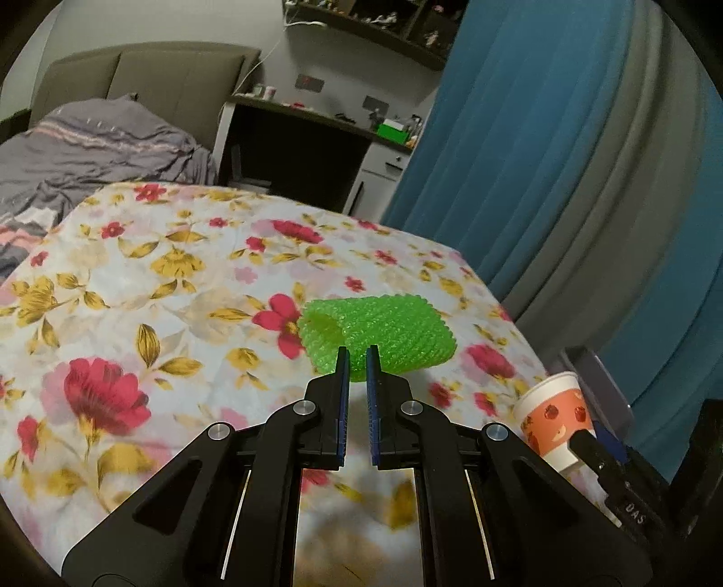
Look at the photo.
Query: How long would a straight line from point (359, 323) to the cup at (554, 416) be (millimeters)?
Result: 186 millimeters
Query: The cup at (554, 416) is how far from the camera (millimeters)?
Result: 167 millimeters
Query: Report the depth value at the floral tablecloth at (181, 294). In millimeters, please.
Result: 235 millimeters
